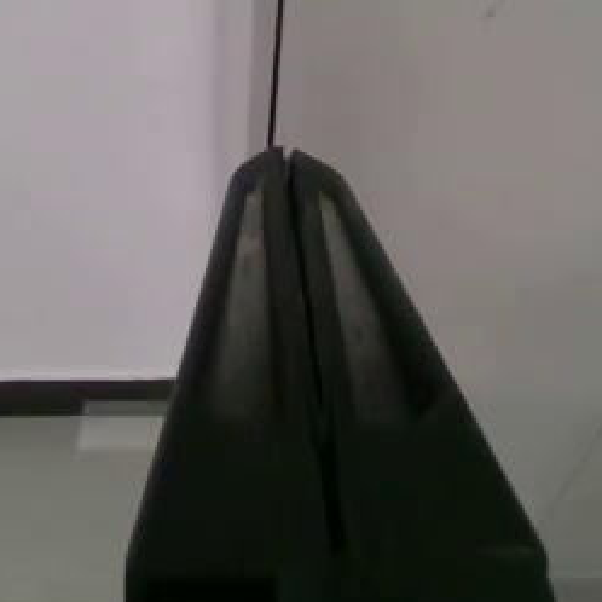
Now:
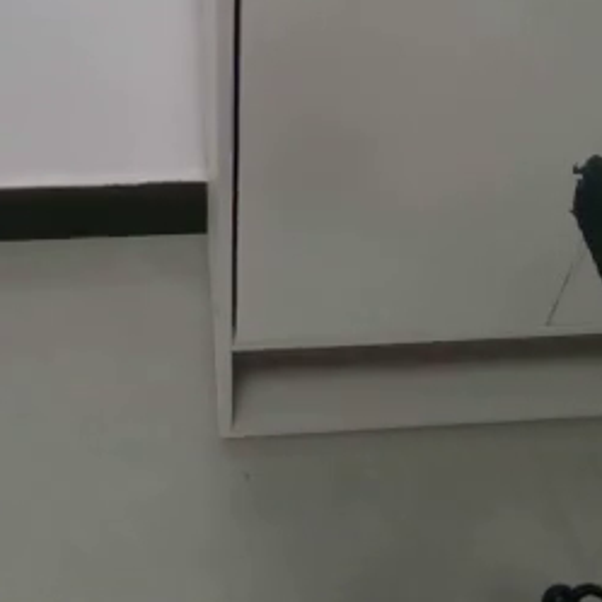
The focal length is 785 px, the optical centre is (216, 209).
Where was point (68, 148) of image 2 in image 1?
[97, 354]
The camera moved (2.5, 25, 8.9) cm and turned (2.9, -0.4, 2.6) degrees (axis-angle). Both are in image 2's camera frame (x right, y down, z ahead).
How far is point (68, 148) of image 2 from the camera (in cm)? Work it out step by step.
Same point in image 1: (97, 354)
Lens distortion: small
Without the rotation = (97, 354) rotated by (-2.9, 0.4, -2.6) degrees = (109, 401)
Disparity in y = 401 - 148 = 253 px
Pixels from centre = 401 - 209 = 192 px
Depth = (focal length * move down - pixels from centre * move ahead) / disparity = (785 * 25 - 192 * 8.9) / 253 = (19625 - 1708.8) / 253 = 17916.2 / 253 = 70.8 cm
